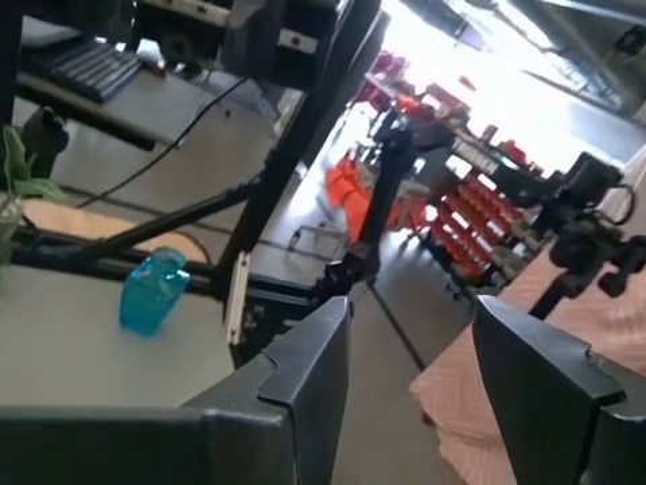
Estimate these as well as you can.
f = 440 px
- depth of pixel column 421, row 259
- 408.9 cm.
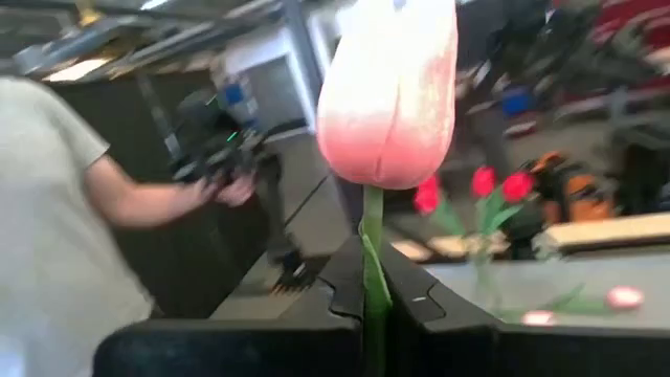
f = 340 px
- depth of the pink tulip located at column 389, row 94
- 8.3 cm.
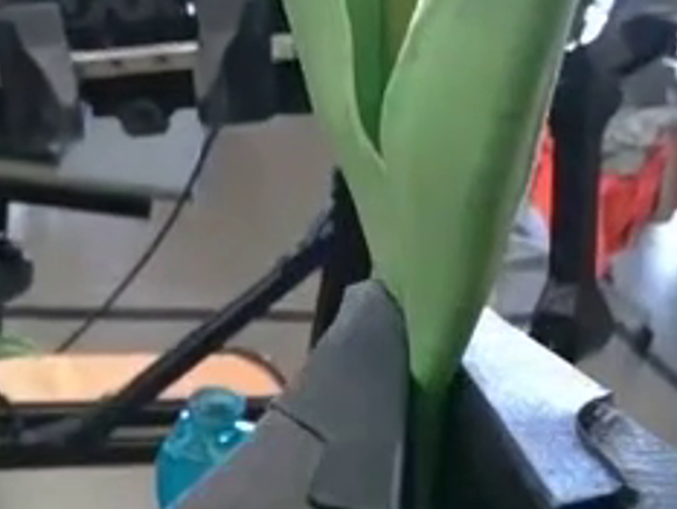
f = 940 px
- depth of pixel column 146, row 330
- 263.9 cm.
